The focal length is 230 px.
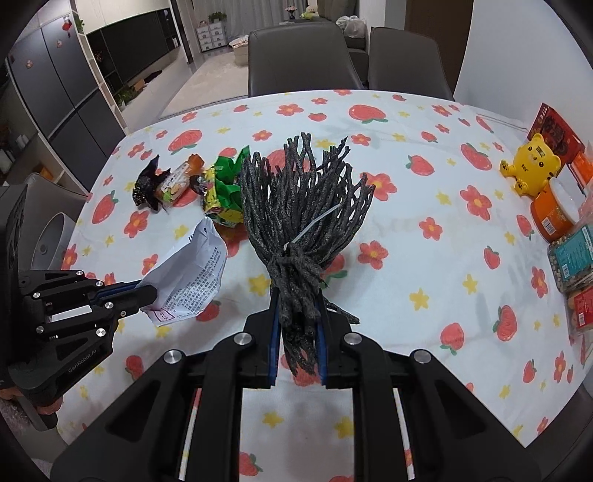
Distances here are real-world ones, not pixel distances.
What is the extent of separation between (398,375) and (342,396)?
15.6 cm

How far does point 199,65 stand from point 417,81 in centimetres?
422.4

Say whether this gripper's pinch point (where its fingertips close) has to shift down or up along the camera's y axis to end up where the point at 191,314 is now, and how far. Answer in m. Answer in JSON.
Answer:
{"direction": "down", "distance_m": 0.028}

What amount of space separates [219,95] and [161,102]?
113.3cm

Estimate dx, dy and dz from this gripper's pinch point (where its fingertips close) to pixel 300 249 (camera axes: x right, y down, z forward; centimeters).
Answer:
(0.2, -3.0, 0.5)

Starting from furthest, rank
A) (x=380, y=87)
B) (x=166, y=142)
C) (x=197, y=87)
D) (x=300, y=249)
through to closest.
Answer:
1. (x=197, y=87)
2. (x=380, y=87)
3. (x=166, y=142)
4. (x=300, y=249)

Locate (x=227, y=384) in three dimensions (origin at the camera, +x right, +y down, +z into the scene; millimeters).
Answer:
(-20, 43, 54)

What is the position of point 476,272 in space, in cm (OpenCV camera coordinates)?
(23.0, 4.4, 22.2)

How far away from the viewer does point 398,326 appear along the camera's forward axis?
0.207 m

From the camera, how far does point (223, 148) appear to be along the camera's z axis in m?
0.367

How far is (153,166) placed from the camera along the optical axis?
29.4 centimetres

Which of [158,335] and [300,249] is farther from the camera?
[158,335]

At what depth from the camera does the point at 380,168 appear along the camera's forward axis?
1.032ft

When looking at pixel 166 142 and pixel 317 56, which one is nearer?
pixel 166 142

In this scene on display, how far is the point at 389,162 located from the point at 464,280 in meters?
0.205

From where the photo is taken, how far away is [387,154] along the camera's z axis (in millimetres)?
329

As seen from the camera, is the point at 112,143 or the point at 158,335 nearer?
the point at 158,335

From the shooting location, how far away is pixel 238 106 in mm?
445

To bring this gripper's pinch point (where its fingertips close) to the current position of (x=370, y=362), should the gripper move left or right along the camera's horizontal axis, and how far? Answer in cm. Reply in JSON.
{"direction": "right", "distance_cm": 2.3}

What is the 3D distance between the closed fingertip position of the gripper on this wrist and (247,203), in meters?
0.080

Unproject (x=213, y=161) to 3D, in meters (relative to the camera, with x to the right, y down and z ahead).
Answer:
(-0.139, -0.130, 0.352)

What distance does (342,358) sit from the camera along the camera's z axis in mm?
70

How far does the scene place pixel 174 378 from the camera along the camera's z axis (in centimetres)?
5.3

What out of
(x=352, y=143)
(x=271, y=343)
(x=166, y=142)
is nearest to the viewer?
(x=271, y=343)

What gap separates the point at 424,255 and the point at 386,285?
0.213 feet

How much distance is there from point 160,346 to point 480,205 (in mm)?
484

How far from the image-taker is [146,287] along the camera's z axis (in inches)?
5.92
